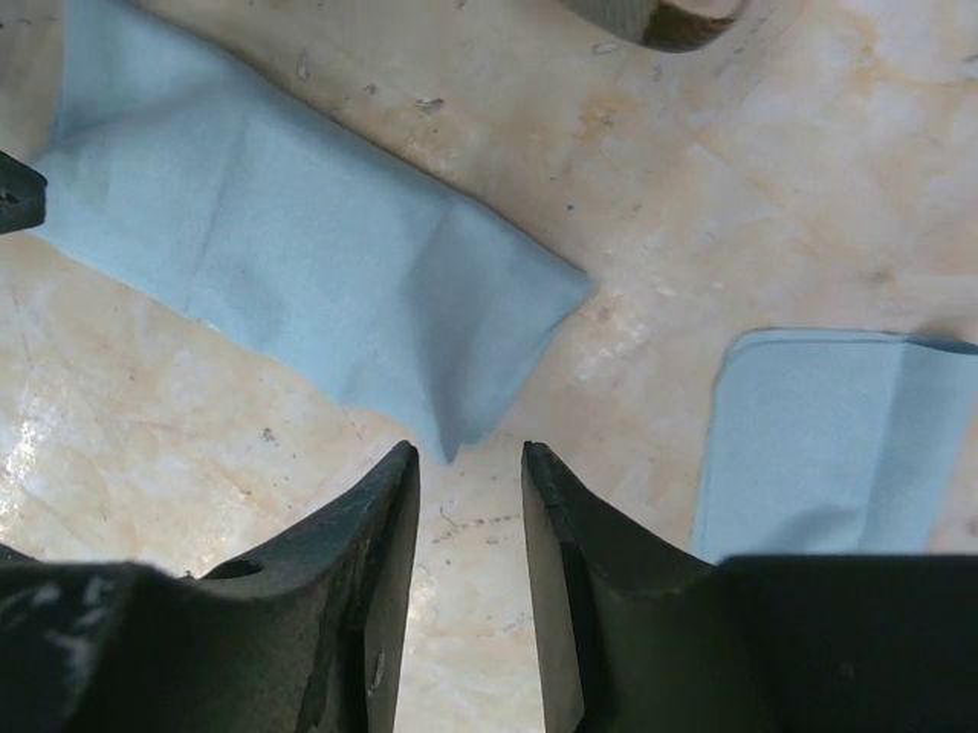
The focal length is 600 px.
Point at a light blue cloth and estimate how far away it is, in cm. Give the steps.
Location: (205, 190)
Opposite edges: (59, 107), (534, 365)
Size in the image = sqrt((534 - 59)^2 + (365 - 107)^2) = 541 px
Real size ≈ 13.5 cm
Depth = focal length * real size / size in the image = 600 * 13.5 / 541 = 15.0 cm
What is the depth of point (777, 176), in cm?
14.5
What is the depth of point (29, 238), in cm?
15.7
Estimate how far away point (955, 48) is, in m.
0.14
